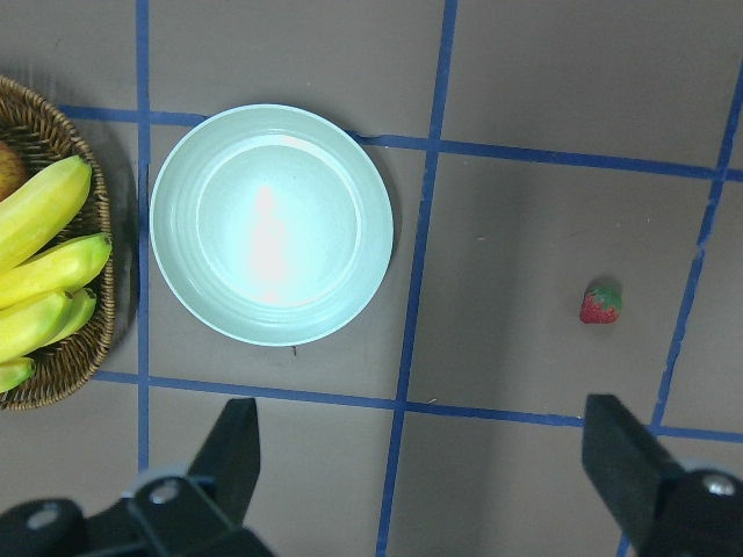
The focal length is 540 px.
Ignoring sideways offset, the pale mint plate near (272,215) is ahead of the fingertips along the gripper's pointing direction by 30.3 cm.
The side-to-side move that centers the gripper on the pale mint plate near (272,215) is 10.9 cm to the left.
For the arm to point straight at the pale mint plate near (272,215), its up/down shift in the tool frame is 2.8 cm up.
